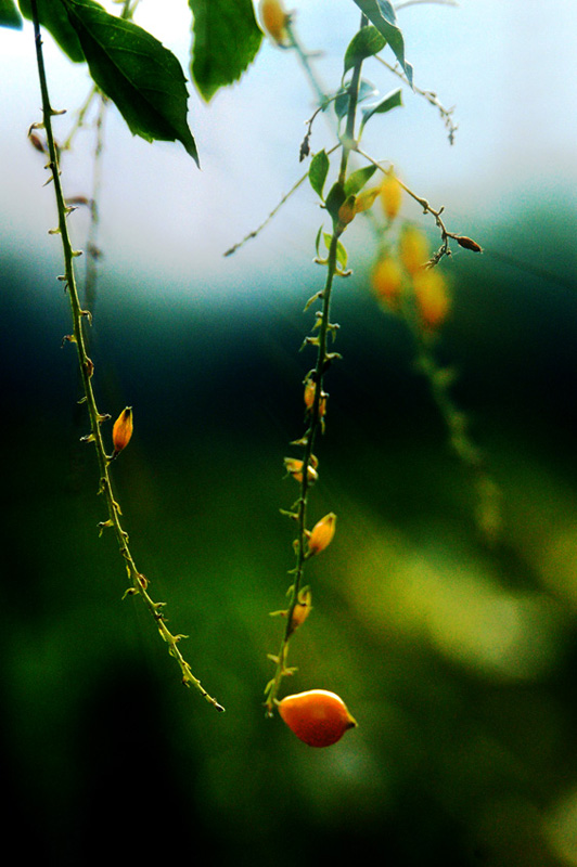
(1) Tell me how far into the scene the yellow fruit @ (317, 716) sits, measured from the camera.
(A) 120 mm (B) 260 mm
Solution: A
(2) Depth reading at the thin branch @ (313, 411)?
(A) 249 mm (B) 167 mm (C) 112 mm
Solution: C
(3) Tell me how far into the scene the surface at (123, 54) sits, measured from the camera.
(A) 164 mm (B) 114 mm (C) 236 mm
Solution: B
(4) Estimate depth: the surface at (109, 25).
(A) 114 mm (B) 491 mm (C) 236 mm (D) 55 mm
Solution: A
